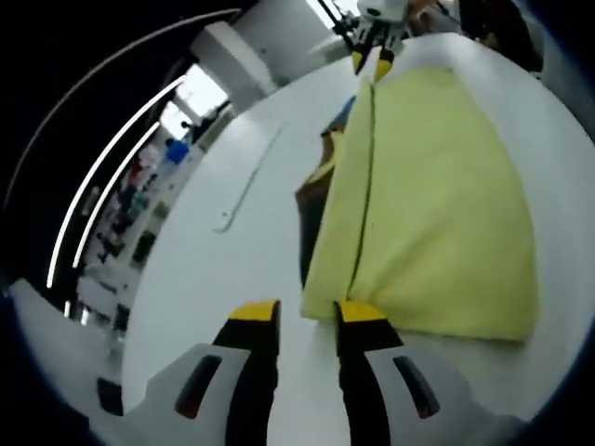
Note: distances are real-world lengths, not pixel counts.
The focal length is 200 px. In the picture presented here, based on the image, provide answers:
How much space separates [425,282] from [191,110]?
6153mm

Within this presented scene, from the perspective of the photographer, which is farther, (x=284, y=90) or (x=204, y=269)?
(x=284, y=90)

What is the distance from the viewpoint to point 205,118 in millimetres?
2145

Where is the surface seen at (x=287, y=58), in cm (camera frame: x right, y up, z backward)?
(-39.2, 357.7, -332.7)

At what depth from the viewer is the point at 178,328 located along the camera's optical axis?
0.761 feet

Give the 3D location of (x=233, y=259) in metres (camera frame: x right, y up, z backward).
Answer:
(-0.091, -0.053, -0.236)

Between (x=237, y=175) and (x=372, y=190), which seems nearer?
(x=372, y=190)

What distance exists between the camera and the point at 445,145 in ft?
0.460

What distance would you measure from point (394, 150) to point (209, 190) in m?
0.433

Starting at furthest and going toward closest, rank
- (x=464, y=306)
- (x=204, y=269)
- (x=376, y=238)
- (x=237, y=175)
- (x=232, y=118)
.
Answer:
1. (x=232, y=118)
2. (x=237, y=175)
3. (x=204, y=269)
4. (x=376, y=238)
5. (x=464, y=306)

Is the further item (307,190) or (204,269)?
(204,269)

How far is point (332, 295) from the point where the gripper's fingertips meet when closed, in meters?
0.021

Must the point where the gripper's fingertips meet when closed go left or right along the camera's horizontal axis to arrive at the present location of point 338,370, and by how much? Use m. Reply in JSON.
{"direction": "right", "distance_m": 0.025}

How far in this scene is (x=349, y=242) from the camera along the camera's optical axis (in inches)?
5.67

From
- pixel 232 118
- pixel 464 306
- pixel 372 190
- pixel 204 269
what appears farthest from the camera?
pixel 232 118

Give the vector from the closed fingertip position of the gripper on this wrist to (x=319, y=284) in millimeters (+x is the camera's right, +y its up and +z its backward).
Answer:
(12, 5, -6)

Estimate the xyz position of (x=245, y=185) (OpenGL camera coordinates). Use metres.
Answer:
(-0.104, 0.057, -0.331)

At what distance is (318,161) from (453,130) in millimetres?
168

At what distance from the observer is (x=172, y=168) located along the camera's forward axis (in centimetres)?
207.3

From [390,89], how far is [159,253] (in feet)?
2.381

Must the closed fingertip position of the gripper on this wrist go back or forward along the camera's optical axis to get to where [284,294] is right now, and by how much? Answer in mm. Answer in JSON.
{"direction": "forward", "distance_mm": 41}

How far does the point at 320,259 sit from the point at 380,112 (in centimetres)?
20.2

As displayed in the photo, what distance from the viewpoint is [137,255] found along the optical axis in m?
2.940

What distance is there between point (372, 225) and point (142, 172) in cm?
619.9

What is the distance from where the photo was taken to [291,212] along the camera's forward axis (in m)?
0.221

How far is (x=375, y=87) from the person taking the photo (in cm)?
25.9

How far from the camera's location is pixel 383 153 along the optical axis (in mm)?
178
